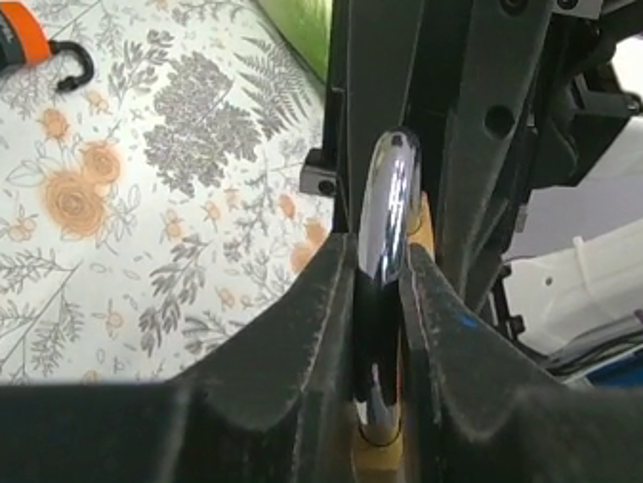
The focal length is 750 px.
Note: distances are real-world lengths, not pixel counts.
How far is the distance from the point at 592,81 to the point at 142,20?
390 millimetres

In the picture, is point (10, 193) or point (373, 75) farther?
point (10, 193)

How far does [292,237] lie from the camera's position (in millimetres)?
640

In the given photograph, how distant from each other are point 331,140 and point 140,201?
299 millimetres

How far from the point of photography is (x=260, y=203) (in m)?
0.625

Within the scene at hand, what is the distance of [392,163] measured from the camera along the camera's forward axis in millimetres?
135

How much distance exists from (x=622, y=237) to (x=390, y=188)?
446mm

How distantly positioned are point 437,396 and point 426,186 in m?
0.160

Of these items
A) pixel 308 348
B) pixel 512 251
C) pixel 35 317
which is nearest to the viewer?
pixel 308 348

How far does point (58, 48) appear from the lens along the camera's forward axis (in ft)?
1.644

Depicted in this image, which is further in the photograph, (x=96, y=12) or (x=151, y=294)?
(x=96, y=12)

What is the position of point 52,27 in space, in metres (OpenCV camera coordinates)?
(-0.185, -0.148, 0.519)

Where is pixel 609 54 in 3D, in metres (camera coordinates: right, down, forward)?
(0.119, -0.077, 0.295)

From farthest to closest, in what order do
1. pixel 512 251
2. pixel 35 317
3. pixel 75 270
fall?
pixel 512 251
pixel 75 270
pixel 35 317

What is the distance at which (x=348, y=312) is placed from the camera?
11.7 cm

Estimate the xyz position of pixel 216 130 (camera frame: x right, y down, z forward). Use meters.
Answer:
(-0.085, -0.091, 0.618)

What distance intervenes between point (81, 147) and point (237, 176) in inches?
5.79

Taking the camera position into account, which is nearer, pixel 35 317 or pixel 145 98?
pixel 35 317

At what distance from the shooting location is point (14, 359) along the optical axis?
0.411 meters

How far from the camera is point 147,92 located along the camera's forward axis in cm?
57.0

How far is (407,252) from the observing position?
132 mm

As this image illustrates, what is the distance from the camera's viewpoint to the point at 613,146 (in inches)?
13.49
